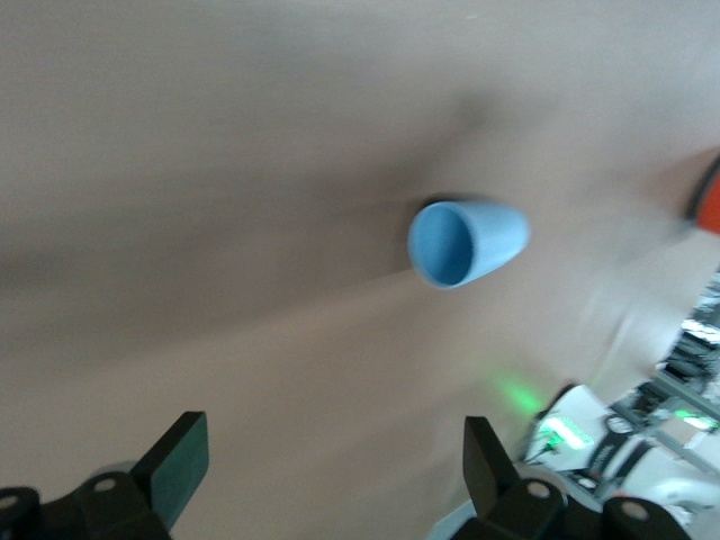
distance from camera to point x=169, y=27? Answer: 22.9 cm
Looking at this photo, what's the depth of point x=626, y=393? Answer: 128.8 cm
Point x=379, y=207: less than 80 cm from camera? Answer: yes
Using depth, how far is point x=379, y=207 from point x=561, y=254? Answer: 37.0 cm
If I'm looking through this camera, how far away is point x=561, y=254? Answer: 62.5 cm
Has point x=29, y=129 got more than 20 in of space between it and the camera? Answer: no
